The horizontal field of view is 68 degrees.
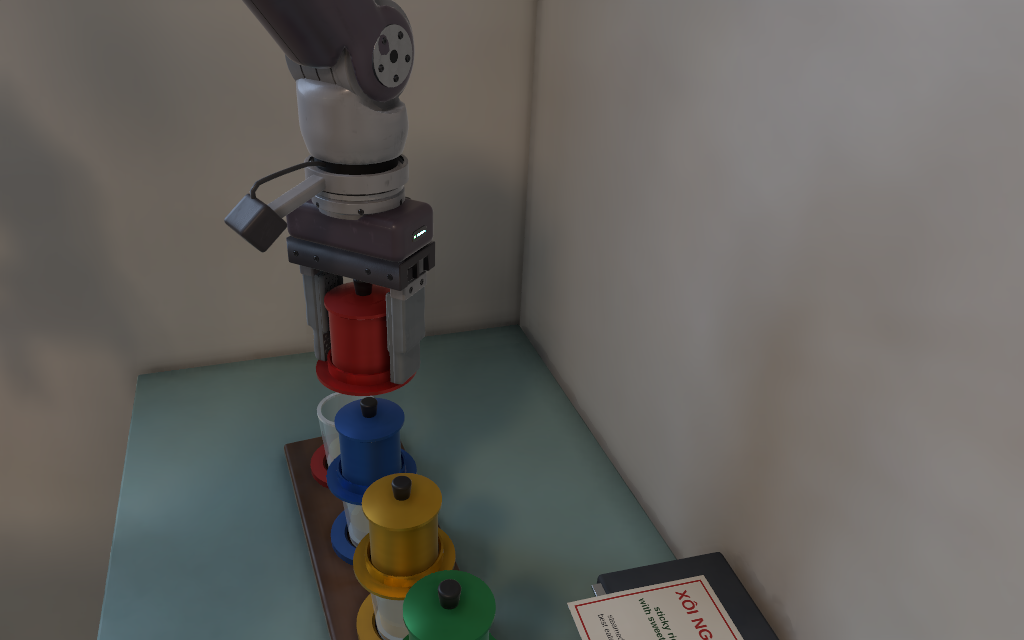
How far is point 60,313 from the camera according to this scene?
2.881 feet

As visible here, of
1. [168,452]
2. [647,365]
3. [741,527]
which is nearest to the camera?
[741,527]

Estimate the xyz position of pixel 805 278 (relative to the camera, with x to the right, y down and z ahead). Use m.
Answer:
(0.195, -0.028, 0.501)

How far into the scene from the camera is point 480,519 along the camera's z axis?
29.28 inches

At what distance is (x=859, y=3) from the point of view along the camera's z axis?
1.409 feet

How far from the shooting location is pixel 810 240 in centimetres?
49.2

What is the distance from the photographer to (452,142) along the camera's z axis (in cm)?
93.1

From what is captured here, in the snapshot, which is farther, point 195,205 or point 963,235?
point 195,205

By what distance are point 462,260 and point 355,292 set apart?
0.46 metres

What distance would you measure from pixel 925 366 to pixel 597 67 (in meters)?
0.46

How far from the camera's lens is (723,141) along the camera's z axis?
0.57 m

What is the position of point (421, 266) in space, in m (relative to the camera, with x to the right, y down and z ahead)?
(-0.065, -0.038, 0.542)

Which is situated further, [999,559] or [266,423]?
[266,423]

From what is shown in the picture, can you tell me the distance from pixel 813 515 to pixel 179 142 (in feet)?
2.40

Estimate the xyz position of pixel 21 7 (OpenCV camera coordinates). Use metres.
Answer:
(-0.472, -0.300, 0.726)

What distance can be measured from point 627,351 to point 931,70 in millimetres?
424

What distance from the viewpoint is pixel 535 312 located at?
102.4 centimetres

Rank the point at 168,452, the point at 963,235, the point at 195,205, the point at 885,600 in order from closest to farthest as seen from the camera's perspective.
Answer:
the point at 963,235 → the point at 885,600 → the point at 168,452 → the point at 195,205

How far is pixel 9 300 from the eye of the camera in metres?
0.85

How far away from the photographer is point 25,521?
993mm

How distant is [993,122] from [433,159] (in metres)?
0.67

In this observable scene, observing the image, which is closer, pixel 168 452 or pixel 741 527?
pixel 741 527

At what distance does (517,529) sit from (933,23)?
54.0 cm
